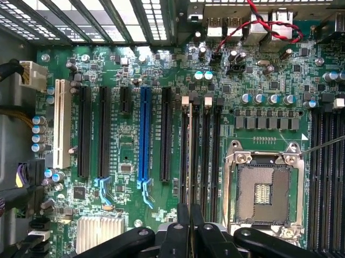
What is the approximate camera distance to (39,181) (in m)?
0.207

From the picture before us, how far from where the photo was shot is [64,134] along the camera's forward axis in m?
0.203

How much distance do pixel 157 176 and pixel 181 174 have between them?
0.024m

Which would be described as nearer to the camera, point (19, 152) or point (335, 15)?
point (335, 15)

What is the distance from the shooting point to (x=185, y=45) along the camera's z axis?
0.689 feet

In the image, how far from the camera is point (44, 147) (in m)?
0.216

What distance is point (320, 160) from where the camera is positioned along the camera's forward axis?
0.661ft

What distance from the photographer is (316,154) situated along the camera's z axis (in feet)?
0.660

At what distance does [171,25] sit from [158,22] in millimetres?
11

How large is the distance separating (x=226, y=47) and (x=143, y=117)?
0.348 ft

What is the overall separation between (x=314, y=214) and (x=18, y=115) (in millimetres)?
298

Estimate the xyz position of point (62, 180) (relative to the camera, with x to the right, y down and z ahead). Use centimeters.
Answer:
(-11.2, 5.0, 21.6)

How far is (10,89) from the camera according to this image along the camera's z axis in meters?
0.196

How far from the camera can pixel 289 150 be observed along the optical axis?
0.204 metres

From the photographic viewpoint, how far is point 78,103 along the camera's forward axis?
0.214m

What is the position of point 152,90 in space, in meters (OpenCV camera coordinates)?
(-0.019, -0.041, 0.212)

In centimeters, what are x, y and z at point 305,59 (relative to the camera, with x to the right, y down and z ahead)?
(12.9, -7.0, 20.3)

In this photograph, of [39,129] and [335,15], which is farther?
[39,129]

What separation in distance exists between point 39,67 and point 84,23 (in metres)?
0.068

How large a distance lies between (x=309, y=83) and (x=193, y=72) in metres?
0.113
